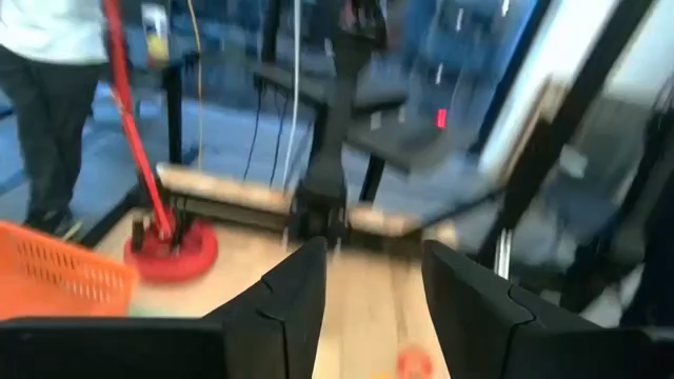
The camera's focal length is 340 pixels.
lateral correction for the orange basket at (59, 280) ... Left
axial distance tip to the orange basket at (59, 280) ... 0.17 m
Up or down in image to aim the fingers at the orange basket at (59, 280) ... Down
